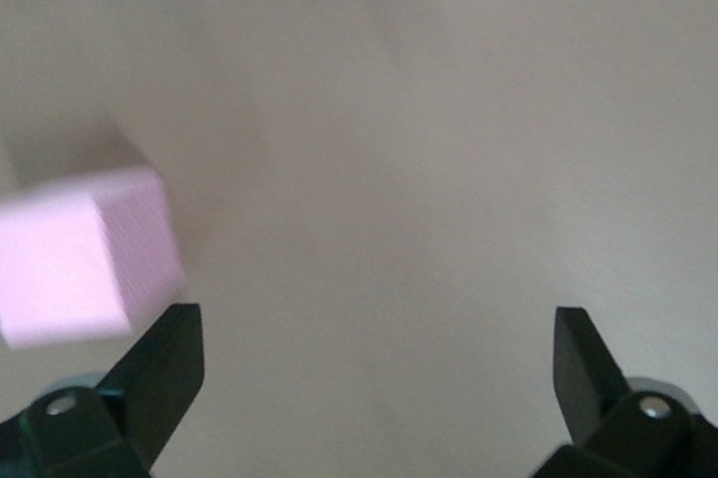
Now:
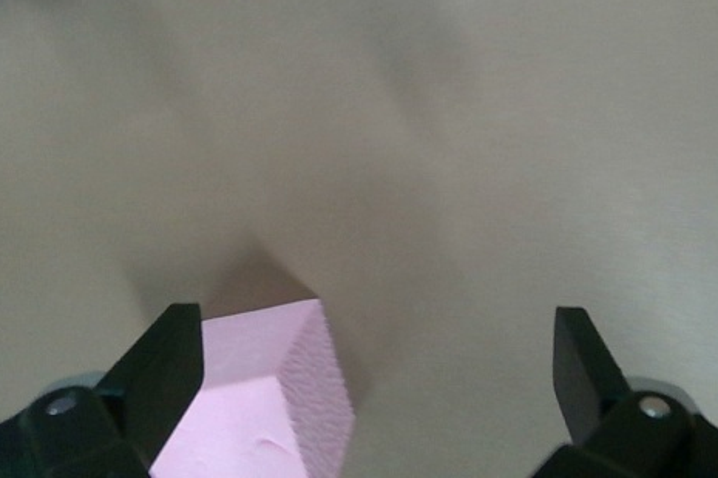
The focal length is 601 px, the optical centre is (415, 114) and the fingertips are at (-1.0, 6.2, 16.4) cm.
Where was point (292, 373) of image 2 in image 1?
[115, 212]
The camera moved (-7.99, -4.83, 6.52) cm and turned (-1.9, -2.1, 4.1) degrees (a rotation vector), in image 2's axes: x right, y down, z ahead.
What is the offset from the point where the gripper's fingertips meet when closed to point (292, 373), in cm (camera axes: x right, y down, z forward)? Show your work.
In image 1: (115, 212)
Lens distortion: small
Corrected for the turn = (115, 212) rotated by (1.9, 2.1, -4.1) degrees = (150, 210)
Shift in y = 210 - 373 = -163 px
Pixels from centre = 210 - 114 = 96 px
Depth = (focal length × move down - pixels from centre × move ahead) / shift = (601 × (-4.83) - 96 × 6.52) / (-163) = (-2902.83 - 625.92) / (-163) = -3528.75 / (-163) = 21.6 cm
Right of the camera ≈ -4.5 cm
Down from the camera ≈ 9.5 cm
Offset = (right, down, depth) - fingertips = (-4.5, 9.5, 21.6) - (-1.0, 6.2, 16.4) = (-3.5, 3.3, 5.2) cm
Between the fingers? no
